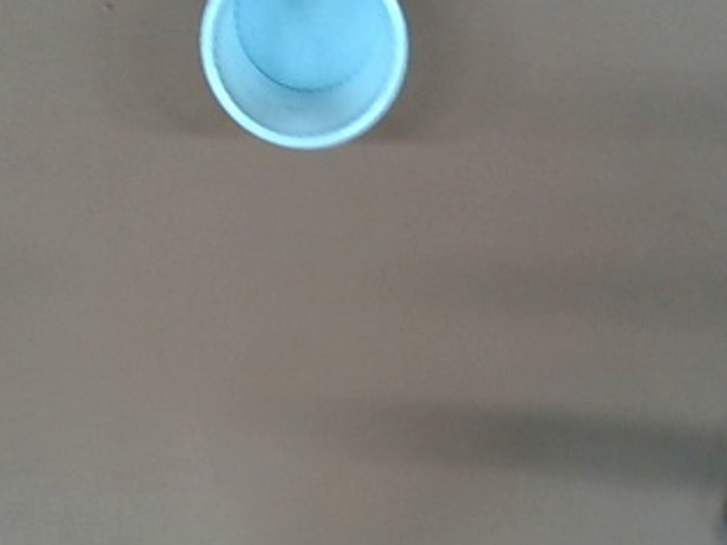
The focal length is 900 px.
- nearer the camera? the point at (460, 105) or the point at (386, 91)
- The point at (386, 91)
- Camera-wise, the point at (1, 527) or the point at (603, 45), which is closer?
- The point at (603, 45)
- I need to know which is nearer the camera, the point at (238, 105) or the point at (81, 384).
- The point at (238, 105)
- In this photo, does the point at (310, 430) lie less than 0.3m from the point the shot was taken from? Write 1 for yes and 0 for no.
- 0
